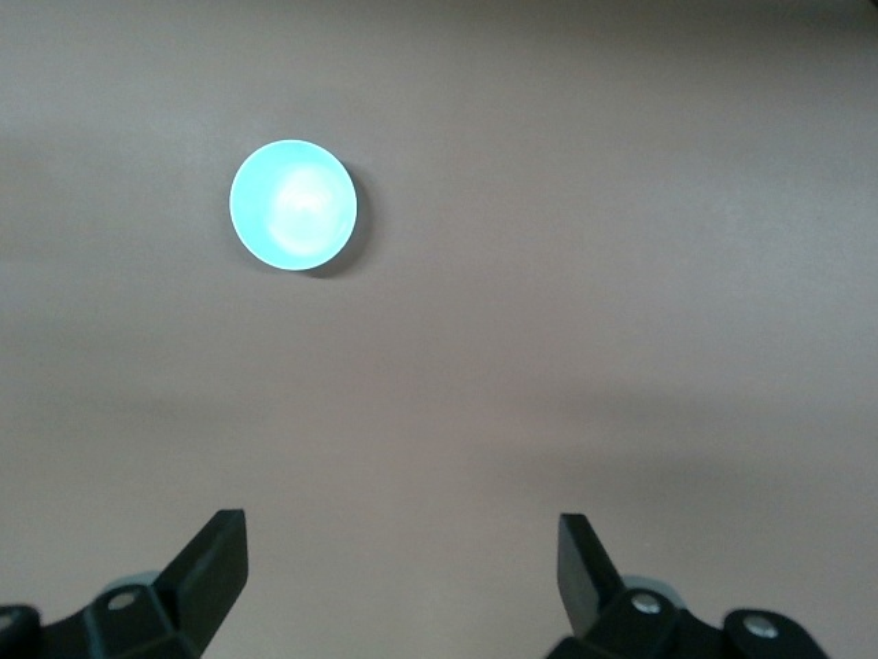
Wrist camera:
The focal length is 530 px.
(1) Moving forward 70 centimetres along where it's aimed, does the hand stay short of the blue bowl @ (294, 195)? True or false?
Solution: false
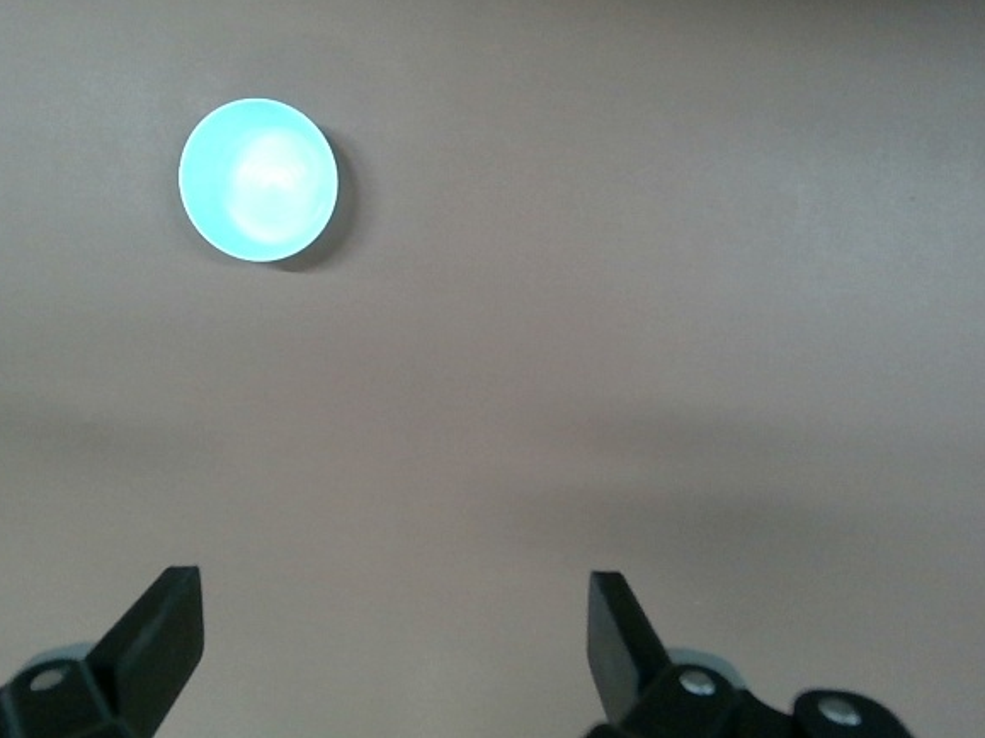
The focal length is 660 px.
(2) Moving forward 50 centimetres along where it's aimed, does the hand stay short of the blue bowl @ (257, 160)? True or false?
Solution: false
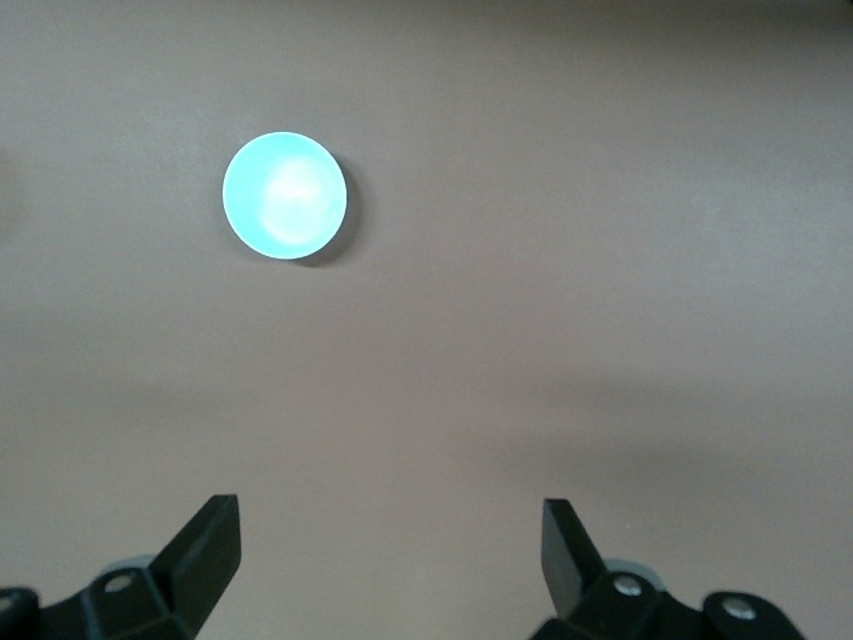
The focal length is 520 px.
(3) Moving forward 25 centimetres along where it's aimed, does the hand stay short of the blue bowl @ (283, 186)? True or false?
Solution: true
